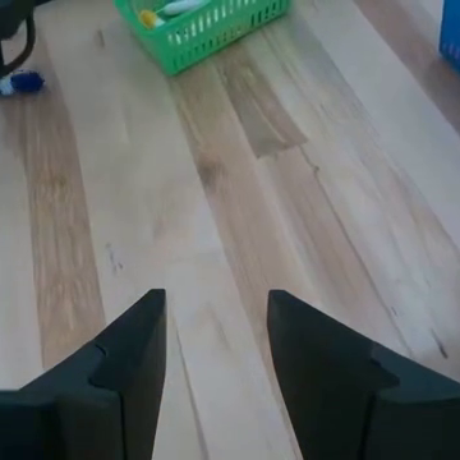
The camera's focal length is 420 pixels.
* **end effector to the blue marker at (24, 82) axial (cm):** 30.7
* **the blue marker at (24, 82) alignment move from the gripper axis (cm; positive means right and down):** -15.1, -5.1
